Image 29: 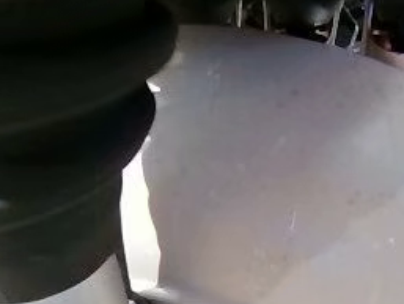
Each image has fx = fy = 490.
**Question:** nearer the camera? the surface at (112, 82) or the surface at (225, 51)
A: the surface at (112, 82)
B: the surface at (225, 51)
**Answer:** A: the surface at (112, 82)

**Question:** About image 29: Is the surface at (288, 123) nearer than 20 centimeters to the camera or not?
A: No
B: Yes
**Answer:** B: Yes

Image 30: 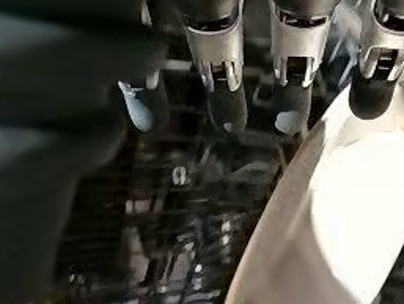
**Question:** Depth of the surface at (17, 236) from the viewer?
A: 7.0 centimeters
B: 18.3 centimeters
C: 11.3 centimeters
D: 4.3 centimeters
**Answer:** A: 7.0 centimeters

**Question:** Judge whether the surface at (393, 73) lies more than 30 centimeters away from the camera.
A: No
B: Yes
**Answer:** A: No

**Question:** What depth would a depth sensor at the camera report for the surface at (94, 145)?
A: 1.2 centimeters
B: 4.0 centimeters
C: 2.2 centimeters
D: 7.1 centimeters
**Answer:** D: 7.1 centimeters

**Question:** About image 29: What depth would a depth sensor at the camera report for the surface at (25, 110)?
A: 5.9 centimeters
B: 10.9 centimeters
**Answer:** A: 5.9 centimeters

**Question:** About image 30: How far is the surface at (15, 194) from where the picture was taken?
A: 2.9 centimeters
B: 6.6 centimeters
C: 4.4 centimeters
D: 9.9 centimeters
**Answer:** B: 6.6 centimeters

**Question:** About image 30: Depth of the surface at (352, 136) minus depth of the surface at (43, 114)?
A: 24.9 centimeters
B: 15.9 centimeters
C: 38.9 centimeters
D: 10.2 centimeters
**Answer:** B: 15.9 centimeters

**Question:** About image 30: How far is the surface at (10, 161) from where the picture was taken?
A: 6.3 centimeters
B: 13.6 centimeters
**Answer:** A: 6.3 centimeters

